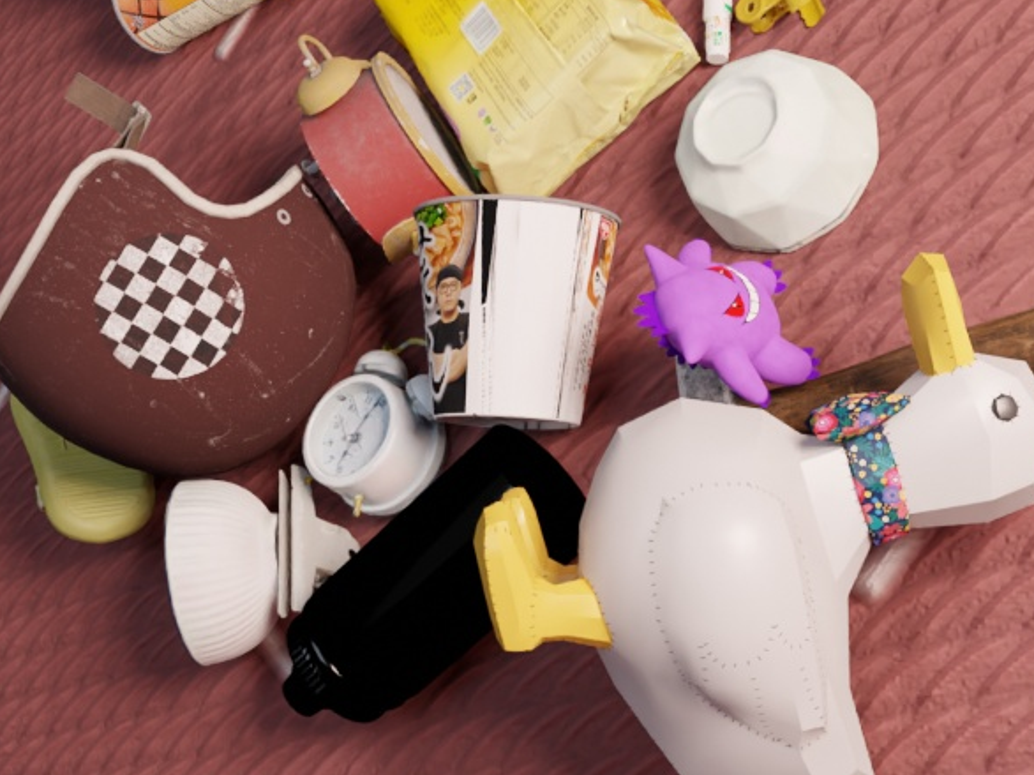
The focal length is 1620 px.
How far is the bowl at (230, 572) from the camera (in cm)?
103.1
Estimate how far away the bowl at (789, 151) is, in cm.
90.7
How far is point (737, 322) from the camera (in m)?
0.799
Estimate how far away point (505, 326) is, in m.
0.888
